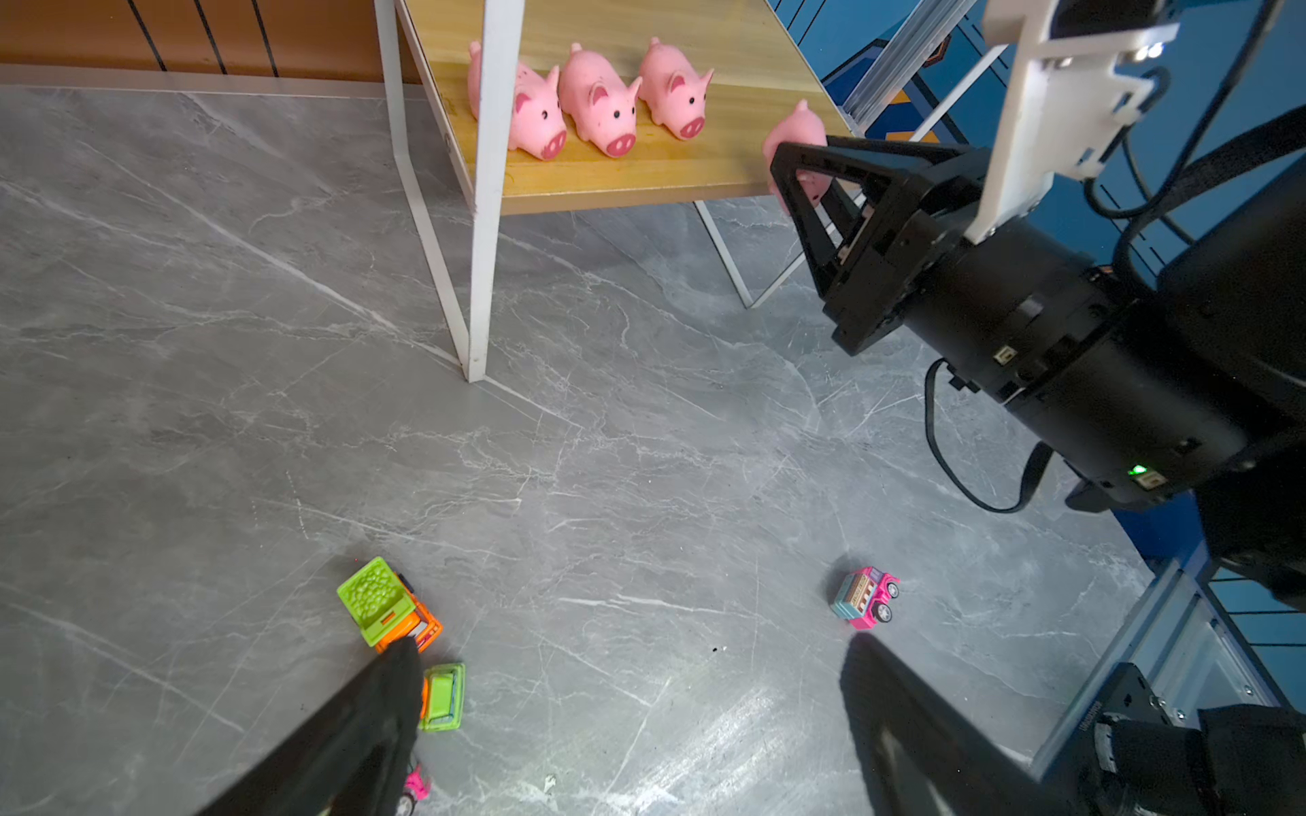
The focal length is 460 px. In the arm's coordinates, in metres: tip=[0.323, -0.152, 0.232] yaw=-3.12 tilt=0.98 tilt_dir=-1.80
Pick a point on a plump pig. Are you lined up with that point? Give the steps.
Plump pig: at (596, 94)
Spot straight below the gripper: (505, 653)
Gap right in the image: about -0.008 m (measured in the arm's xy plane; from this camera angle, the point appears right of the landing spot)
Gap up in the image: about 0.217 m
Image right, in the arm's axes = (cos(yaw), sin(yaw)) = (cos(-3.12), sin(-3.12)) = (-1.000, -0.022)
Image up, in the arm's axes = (-sin(yaw), cos(yaw)) = (0.022, -1.000)
Move = gap right * image right + gap up * image up = -0.008 * (-1.000, -0.022) + 0.217 * (0.022, -1.000) = (0.013, -0.217) m
Target = tip + move = (0.323, -0.152) + (0.013, -0.217) = (0.336, -0.369) m
Length of the move = sqrt(0.013^2 + (-0.217)^2) = 0.217 m
Lined up (within 0.02 m)? 0.217 >= 0.02, so no
